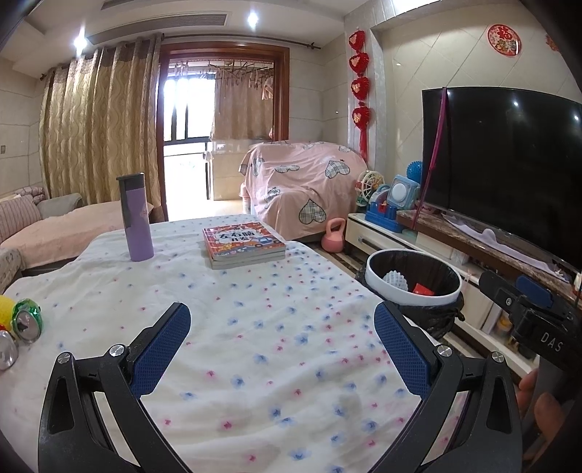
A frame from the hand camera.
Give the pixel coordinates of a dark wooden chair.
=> Not in this picture.
I want to know how far the point at (294, 59) is from the camera.
=> Around 1.99m.
Is the point at (144, 265) further back in the scene than the point at (263, 58)?
=> No.
Point to a purple bottle, then give the depth in m.
=> (135, 218), 0.40m
